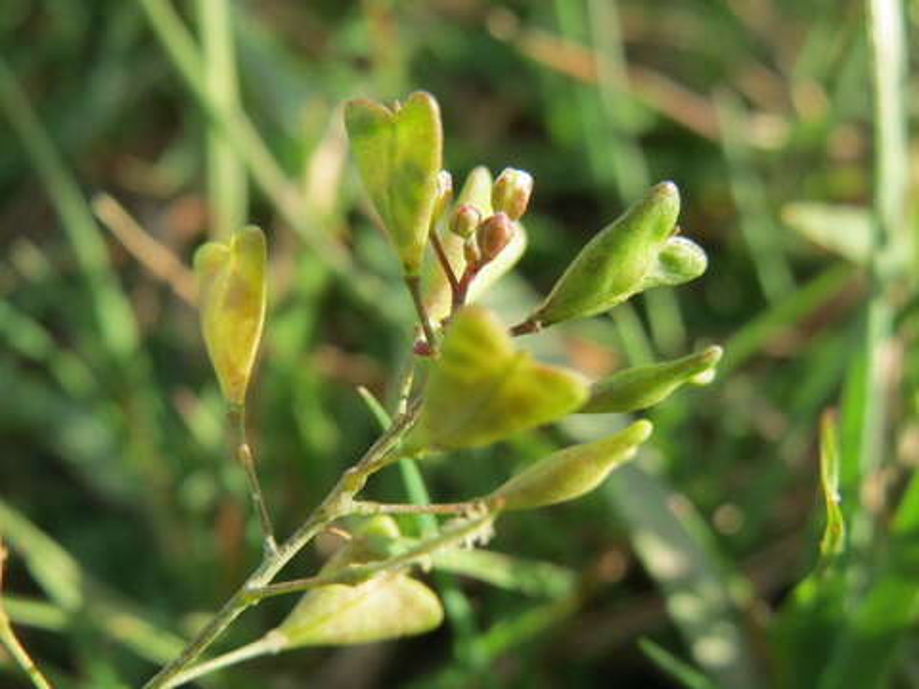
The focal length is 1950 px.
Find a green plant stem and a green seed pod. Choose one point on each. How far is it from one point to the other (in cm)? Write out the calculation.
Green plant stem: pixel (381, 565), depth ≈ 8.0 cm
Green seed pod: pixel (399, 167), depth ≈ 8.2 cm
Gap in the image plane ≈ 1.7 cm
Depth gap = 8.2 - 8.0 = 0.2 cm
Total distance = sqrt(gap in the image plane^2 + depth gap^2) = sqrt(1.7^2 + 0.2^2) = 1.7 cm
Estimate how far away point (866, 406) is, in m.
0.115
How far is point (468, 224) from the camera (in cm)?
8.4
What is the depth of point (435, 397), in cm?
7.7
